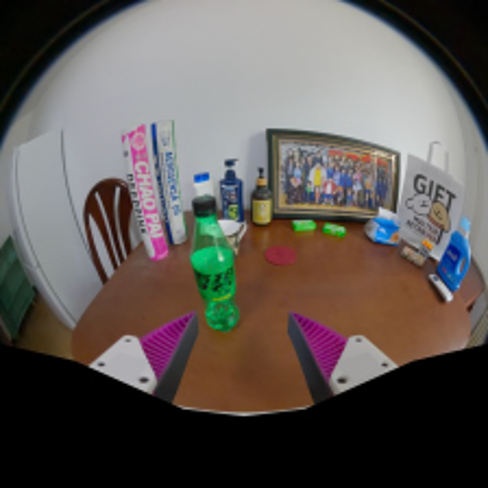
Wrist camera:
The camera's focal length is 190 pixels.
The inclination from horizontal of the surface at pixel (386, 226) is 75 degrees.
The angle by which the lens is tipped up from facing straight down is 58 degrees.
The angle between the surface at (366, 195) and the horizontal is 81 degrees.
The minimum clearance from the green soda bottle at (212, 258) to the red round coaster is 21.0cm.
